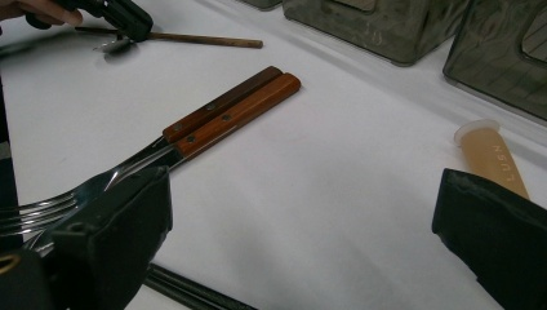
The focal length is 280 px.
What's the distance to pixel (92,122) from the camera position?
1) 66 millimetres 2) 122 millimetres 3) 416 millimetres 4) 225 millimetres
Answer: 4
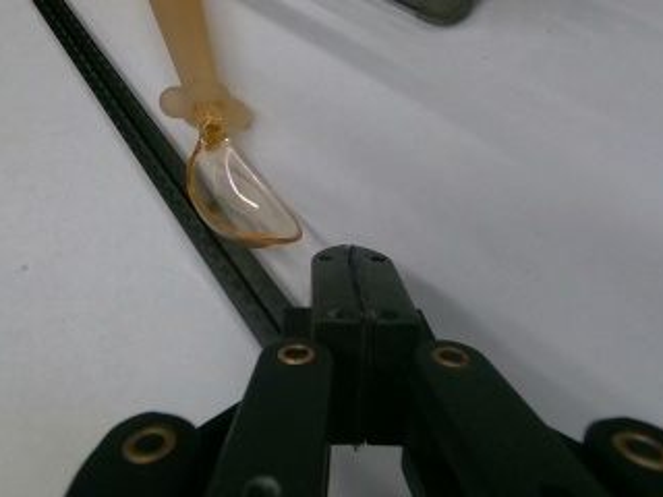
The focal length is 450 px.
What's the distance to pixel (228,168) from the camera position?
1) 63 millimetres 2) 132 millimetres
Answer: 2
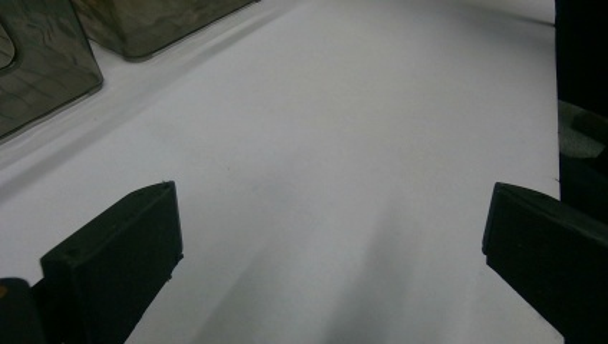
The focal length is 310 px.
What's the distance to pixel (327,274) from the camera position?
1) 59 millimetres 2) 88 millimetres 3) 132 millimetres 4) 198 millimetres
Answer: 3
